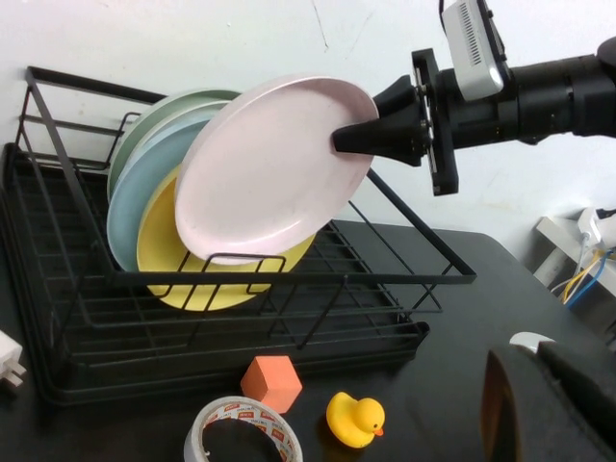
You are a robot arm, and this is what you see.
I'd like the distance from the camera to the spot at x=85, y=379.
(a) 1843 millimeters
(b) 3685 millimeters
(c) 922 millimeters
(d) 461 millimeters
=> (d) 461 millimeters
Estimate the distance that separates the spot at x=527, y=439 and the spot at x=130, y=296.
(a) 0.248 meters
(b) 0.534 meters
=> (b) 0.534 meters
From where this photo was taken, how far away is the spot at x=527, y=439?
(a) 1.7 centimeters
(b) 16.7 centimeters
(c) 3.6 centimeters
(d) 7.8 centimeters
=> (d) 7.8 centimeters
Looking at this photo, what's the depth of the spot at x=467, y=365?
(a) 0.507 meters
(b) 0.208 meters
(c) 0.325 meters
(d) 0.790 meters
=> (d) 0.790 meters
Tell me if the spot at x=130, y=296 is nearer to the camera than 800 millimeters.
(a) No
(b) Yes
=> (b) Yes
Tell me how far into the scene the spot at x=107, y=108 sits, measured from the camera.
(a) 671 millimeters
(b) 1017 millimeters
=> (a) 671 millimeters
